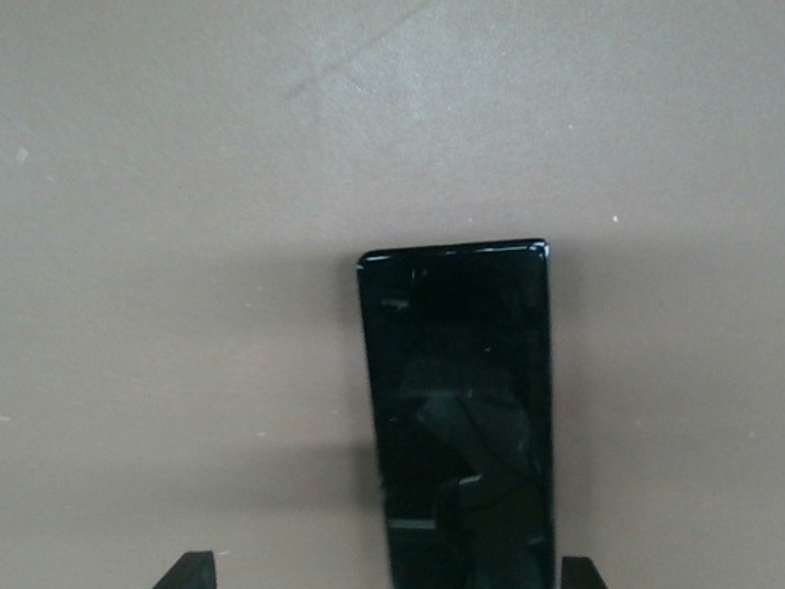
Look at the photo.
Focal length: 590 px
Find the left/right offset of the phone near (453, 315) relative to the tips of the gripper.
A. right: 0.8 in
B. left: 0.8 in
A
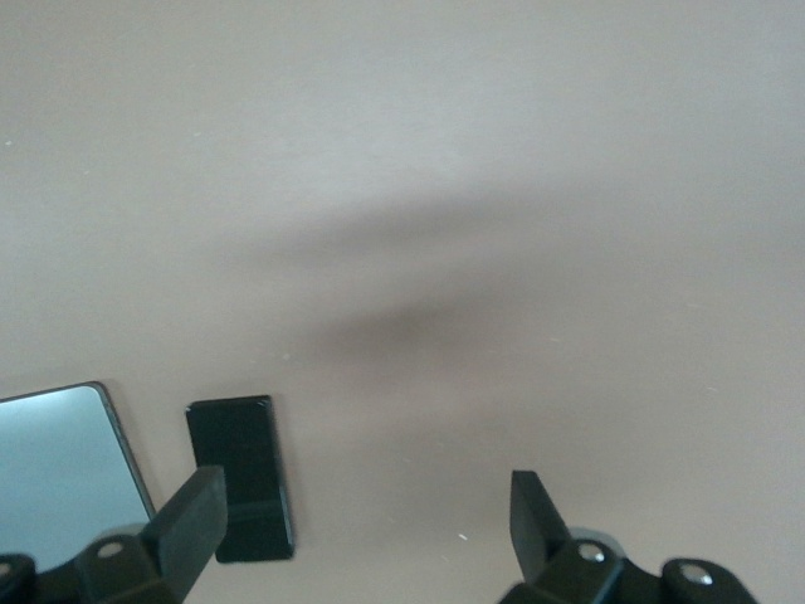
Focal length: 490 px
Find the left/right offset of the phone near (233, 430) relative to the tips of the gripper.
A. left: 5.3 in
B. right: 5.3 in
A
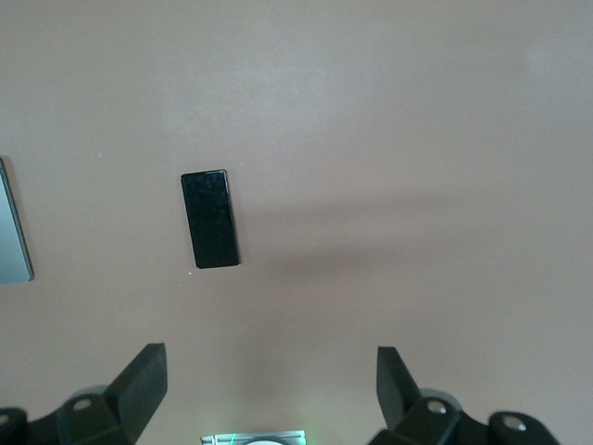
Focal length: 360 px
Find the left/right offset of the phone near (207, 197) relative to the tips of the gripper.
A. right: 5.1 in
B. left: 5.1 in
B
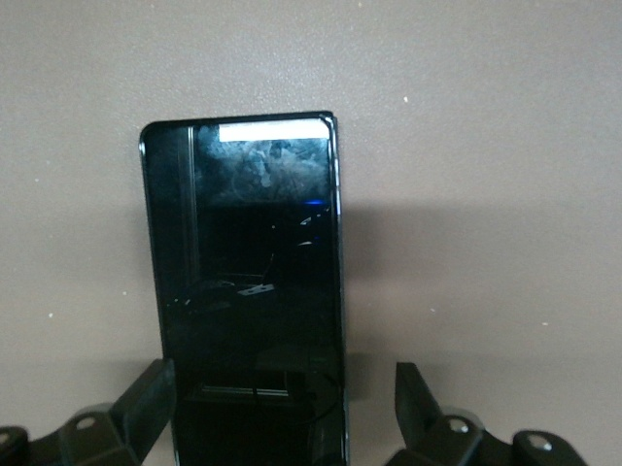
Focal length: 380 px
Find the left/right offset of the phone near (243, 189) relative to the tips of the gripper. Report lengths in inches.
Left: 0.6 in.
